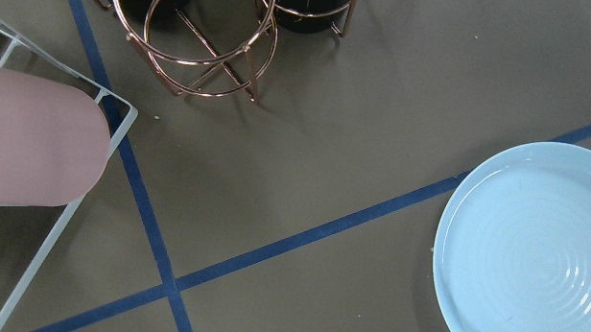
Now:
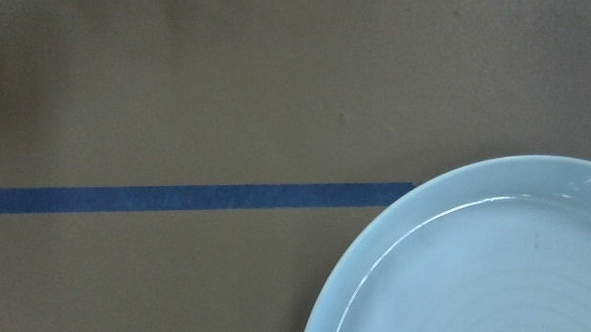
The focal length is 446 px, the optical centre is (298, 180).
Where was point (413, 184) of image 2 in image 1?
[453, 177]
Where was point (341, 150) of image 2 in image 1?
[413, 172]
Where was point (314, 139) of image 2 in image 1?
[398, 171]
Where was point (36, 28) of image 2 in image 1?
[239, 161]
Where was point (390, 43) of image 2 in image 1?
[418, 106]
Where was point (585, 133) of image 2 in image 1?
[529, 121]
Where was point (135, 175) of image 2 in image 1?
[320, 219]
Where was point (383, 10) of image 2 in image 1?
[408, 89]
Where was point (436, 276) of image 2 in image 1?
[478, 218]
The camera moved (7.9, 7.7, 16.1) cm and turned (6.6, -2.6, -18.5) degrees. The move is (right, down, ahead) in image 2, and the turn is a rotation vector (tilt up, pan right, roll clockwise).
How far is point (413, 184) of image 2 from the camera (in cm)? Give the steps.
Same point in image 1: (453, 177)
Lens distortion: small
Without the rotation = (453, 177) rotated by (-6.6, 2.6, 18.5) degrees = (462, 282)
Disparity in y = 282 − 184 = 98 px
Pixels from centre = 282 − 180 = 102 px
Depth = (focal length × move down − pixels from centre × move ahead) / disparity = (446 × 7.7 − 102 × 16.1) / 98 = (3434.2 − 1642.2) / 98 = 1792 / 98 = 18.3 cm
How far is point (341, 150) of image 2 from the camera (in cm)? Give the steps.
Same point in image 1: (413, 172)
Lens distortion: small
Without the rotation = (413, 172) rotated by (-6.6, 2.6, 18.5) degrees = (424, 264)
Disparity in y = 264 − 150 = 114 px
Pixels from centre = 264 − 180 = 84 px
Depth = (focal length × move down − pixels from centre × move ahead) / disparity = (446 × 7.7 − 84 × 16.1) / 114 = (3434.2 − 1352.4) / 114 = 2081.8 / 114 = 18.3 cm
